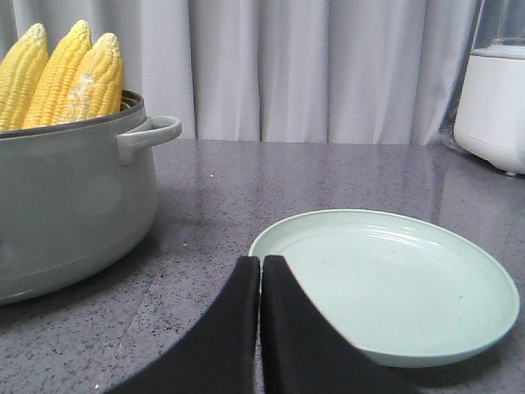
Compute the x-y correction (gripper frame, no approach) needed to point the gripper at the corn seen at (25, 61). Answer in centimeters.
left 23.2, then up 3.8
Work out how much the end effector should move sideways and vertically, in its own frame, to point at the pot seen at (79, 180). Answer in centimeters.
left 12.7, then down 3.0
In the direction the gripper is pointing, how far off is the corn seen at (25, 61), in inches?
12.9
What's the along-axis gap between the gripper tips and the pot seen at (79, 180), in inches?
6.8
